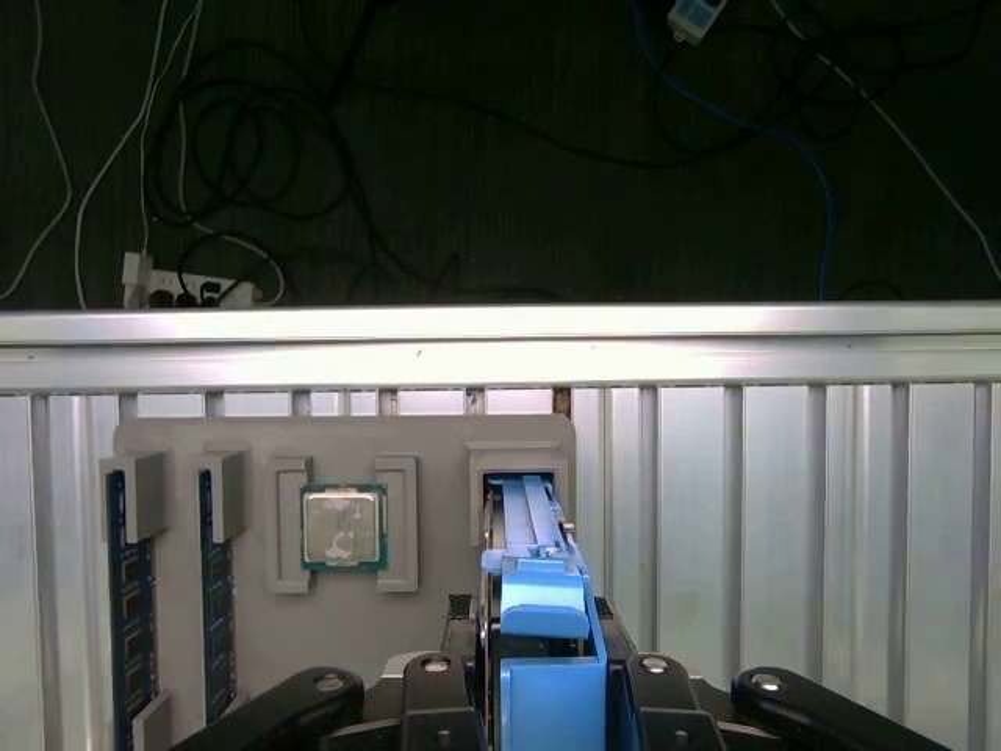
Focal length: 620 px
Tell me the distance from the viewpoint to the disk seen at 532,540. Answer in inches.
~6.4 in

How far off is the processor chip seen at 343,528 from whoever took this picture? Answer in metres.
~0.265 m

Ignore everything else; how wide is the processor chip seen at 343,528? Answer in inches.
~1.4 in

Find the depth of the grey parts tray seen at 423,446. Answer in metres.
~0.276 m

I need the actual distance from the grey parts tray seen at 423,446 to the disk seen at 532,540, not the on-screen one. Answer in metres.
~0.121 m

